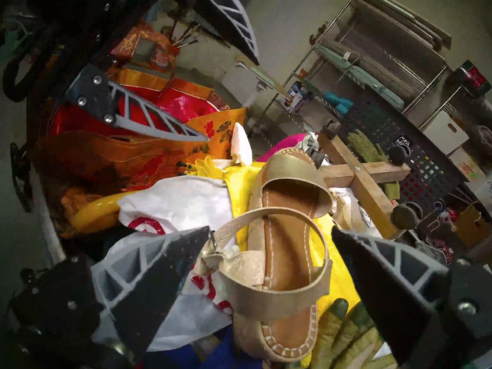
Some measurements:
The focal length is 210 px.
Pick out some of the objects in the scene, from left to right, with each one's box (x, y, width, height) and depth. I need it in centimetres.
- white plastic bag: [108, 176, 124, 175], 20.4 cm
- yellow cloth: [223, 162, 137, 205], 29.5 cm
- wooden cross stand: [318, 133, 92, 107], 46.2 cm
- black plastic crate: [338, 101, 128, 115], 66.9 cm
- green work glove: [347, 130, 41, 32], 57.9 cm
- white cardboard box: [423, 111, 46, 44], 164.9 cm
- white cardboard box: [449, 147, 38, 41], 158.7 cm

